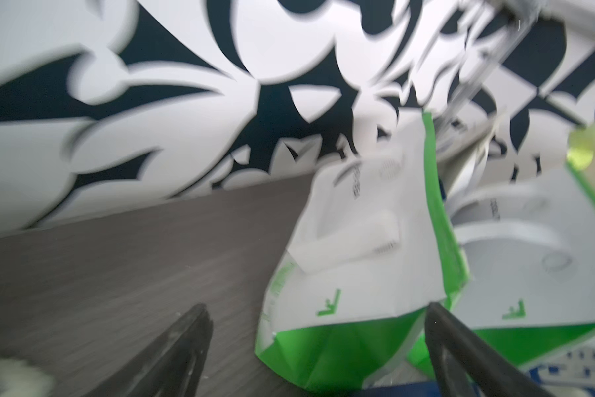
claw tip to the green-and-white bag at (343, 279) distance (centimetres):
8.0
